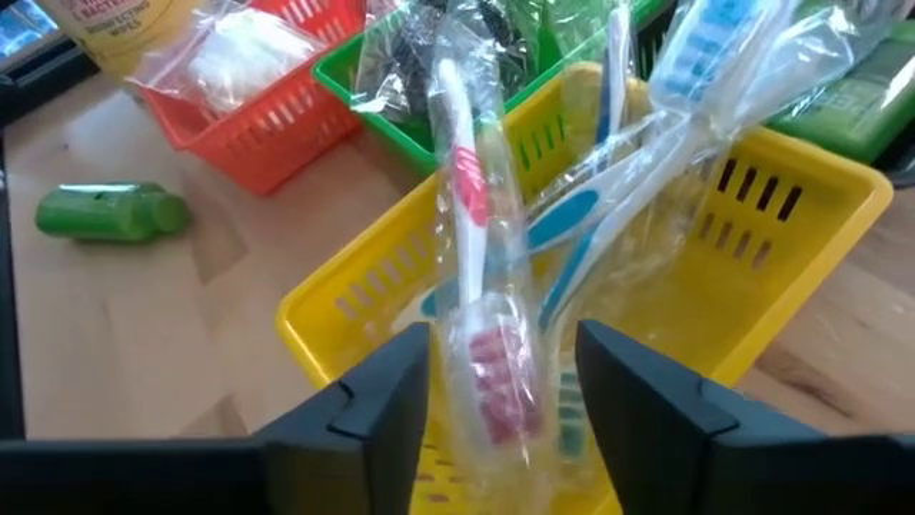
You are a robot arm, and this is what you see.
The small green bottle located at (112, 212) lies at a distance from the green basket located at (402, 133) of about 20 centimetres.
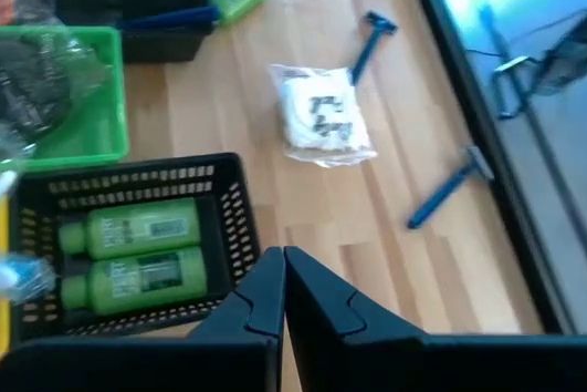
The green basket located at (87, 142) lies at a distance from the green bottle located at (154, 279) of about 13 centimetres.
